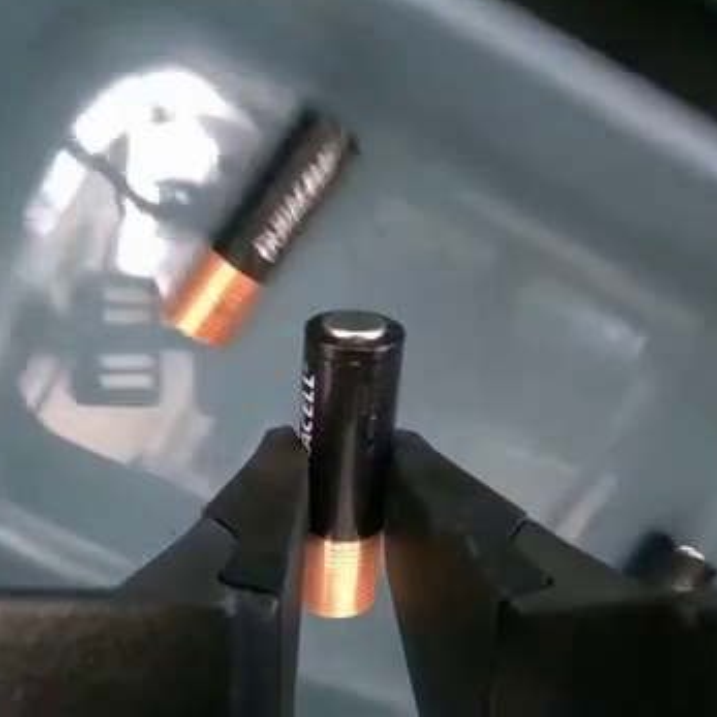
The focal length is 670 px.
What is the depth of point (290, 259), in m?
0.146
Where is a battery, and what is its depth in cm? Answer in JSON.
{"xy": [350, 337], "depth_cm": 8.7}
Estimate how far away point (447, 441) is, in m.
0.154
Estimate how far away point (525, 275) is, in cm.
14.6
